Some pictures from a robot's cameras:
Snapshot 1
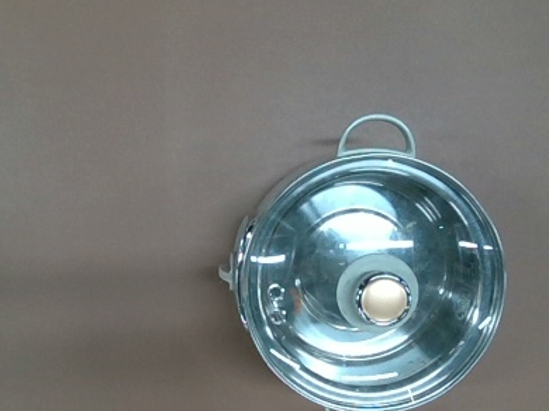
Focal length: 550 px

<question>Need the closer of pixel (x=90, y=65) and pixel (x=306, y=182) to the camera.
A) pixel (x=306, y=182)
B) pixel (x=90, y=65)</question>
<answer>A)</answer>
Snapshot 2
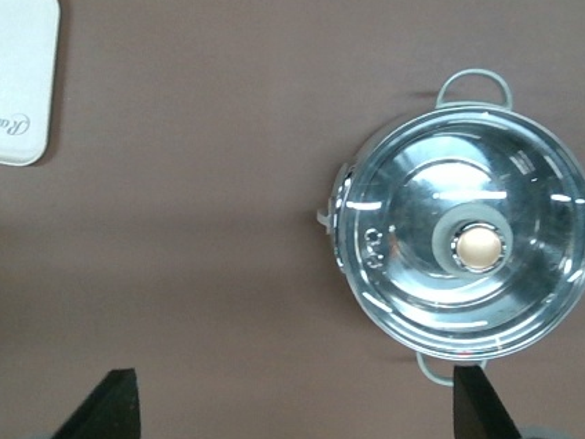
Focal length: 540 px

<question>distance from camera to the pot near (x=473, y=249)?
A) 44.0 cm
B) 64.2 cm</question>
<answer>A)</answer>
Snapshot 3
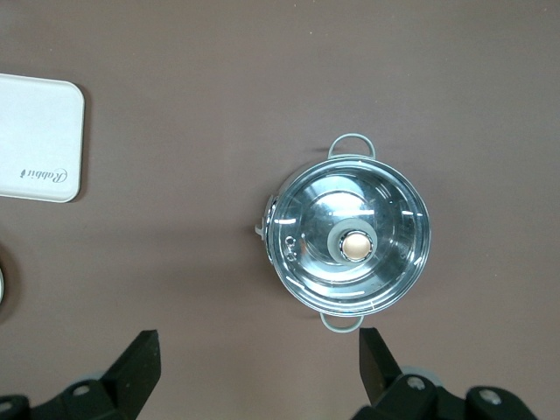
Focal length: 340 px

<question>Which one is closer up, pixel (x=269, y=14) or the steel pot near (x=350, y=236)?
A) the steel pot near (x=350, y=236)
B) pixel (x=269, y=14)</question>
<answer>A)</answer>
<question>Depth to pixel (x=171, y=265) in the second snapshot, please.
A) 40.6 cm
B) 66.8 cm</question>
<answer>B)</answer>
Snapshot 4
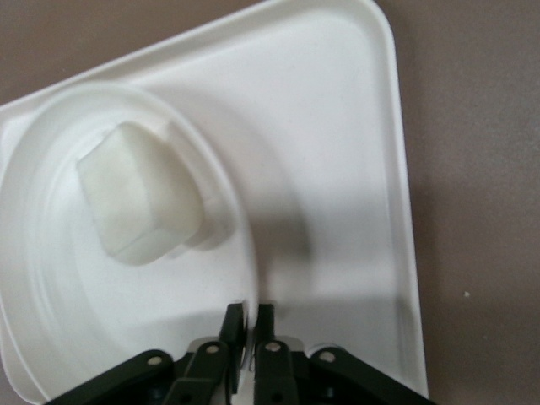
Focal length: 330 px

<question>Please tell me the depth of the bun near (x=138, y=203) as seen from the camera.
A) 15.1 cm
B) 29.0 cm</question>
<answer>A)</answer>
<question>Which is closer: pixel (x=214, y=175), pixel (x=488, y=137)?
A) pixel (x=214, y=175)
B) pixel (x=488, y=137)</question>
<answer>B)</answer>
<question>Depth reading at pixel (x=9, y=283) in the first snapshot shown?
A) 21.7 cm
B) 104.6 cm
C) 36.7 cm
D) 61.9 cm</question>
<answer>D)</answer>
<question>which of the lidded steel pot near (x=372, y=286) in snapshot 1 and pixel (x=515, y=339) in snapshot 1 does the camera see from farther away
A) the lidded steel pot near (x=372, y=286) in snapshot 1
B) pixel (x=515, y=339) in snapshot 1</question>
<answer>B)</answer>
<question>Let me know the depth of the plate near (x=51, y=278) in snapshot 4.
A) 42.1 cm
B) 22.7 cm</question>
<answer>B)</answer>
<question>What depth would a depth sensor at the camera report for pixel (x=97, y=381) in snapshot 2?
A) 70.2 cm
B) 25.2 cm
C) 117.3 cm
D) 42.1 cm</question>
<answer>A)</answer>
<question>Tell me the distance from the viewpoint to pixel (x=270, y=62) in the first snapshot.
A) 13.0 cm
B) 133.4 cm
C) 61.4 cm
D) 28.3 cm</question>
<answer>C)</answer>
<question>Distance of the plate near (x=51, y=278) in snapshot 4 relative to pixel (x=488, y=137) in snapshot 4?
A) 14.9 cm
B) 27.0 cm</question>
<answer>B)</answer>
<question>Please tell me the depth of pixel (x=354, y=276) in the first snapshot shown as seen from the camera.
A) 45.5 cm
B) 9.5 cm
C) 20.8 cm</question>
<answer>A)</answer>
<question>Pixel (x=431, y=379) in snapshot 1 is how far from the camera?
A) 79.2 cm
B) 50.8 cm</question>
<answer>B)</answer>
